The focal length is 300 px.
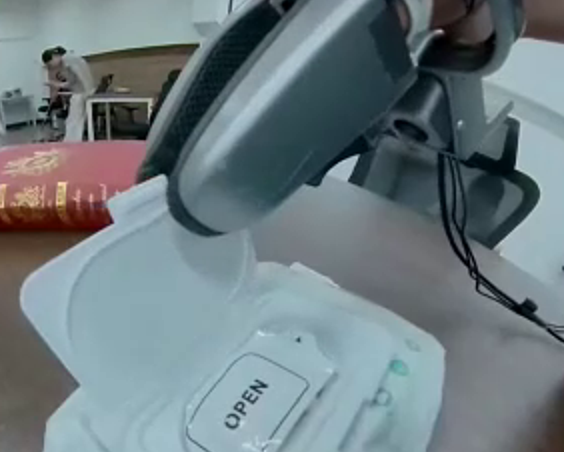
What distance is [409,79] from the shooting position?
0.110 m

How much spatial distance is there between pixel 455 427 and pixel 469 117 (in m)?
0.171

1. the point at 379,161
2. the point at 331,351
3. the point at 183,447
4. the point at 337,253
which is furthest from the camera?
the point at 379,161

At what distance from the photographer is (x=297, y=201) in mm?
436

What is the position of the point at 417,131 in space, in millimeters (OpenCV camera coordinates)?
(70, -52, 163)

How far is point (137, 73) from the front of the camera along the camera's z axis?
389.1 centimetres

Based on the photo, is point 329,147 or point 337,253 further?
point 337,253

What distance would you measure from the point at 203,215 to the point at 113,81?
5.075m

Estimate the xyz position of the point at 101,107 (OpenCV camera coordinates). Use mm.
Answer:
(-2189, -1649, 3560)

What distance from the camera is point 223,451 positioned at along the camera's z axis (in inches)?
2.73

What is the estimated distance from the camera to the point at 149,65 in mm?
3793

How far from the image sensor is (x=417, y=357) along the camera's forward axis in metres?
0.118

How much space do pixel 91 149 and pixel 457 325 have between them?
43.0cm

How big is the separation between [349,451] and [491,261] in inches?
18.15

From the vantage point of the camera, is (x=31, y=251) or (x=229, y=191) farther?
(x=31, y=251)

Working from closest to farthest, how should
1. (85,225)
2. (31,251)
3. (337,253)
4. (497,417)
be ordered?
(497,417) → (31,251) → (85,225) → (337,253)

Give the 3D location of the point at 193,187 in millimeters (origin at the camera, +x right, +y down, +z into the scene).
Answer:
(-28, -13, 96)

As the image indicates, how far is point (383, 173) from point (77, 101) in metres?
3.741

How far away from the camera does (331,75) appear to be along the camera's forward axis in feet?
0.308

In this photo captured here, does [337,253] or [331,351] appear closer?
[331,351]

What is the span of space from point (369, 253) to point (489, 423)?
0.204m

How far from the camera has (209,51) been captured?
0.145 meters

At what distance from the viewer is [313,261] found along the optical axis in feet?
0.912
